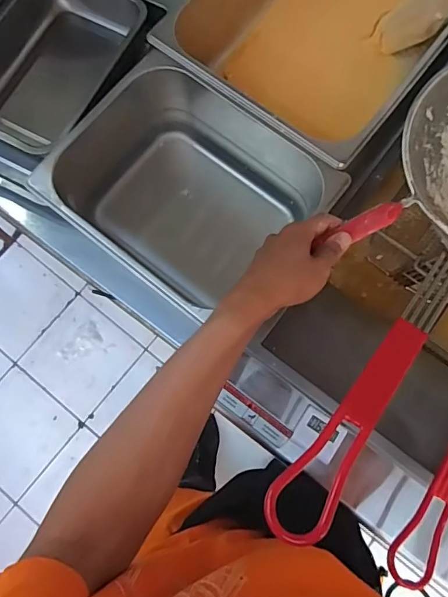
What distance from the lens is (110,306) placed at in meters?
1.571

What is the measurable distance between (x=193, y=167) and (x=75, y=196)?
181 mm

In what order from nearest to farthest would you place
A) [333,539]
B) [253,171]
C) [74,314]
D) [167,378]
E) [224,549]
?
[167,378]
[224,549]
[333,539]
[253,171]
[74,314]

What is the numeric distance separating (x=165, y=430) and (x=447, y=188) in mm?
417

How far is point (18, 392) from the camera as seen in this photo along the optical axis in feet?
4.957

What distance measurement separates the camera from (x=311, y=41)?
791mm

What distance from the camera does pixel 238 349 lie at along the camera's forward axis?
401 millimetres

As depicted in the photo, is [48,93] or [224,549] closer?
[224,549]

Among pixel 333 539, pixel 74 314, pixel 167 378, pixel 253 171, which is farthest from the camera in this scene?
pixel 74 314

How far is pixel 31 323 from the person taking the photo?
1556 mm

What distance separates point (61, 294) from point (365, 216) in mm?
1294

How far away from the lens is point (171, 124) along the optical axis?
68.8 cm

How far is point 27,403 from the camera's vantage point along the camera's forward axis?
59.54 inches

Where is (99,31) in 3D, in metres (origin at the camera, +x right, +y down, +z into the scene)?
(-0.219, -0.472, 0.821)

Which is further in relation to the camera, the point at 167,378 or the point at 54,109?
the point at 54,109

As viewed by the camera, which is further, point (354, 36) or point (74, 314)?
point (74, 314)

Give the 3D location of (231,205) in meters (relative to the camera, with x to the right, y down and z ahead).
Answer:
(0.011, -0.143, 0.712)

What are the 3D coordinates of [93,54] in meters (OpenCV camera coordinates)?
(-0.233, -0.435, 0.830)

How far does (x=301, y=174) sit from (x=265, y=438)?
352 mm

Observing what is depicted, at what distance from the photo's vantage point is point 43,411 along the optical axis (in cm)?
151.2

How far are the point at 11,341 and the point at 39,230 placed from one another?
1.259ft

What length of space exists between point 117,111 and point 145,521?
0.507 m

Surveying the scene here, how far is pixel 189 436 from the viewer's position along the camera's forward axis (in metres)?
0.383
